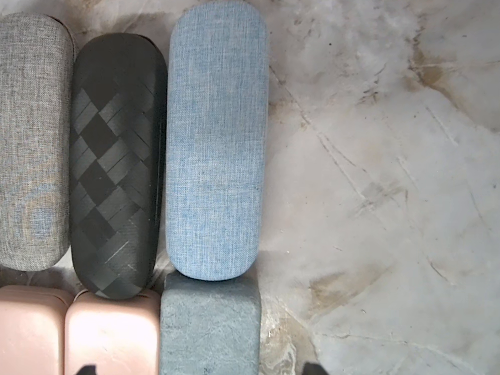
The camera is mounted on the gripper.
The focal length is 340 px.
The black case has a width of 6 cm.
